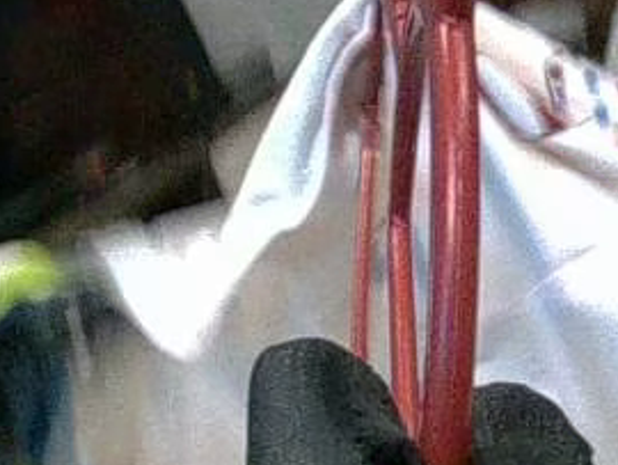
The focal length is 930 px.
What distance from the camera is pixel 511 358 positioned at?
0.861 feet

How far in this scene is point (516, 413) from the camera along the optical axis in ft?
0.260

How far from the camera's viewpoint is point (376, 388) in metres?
0.082

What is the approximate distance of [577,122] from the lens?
0.901ft

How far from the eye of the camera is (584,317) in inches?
9.89

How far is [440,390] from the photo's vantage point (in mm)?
76

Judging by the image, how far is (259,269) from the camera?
0.251 m

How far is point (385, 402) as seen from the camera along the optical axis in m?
0.079

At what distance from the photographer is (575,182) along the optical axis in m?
0.265
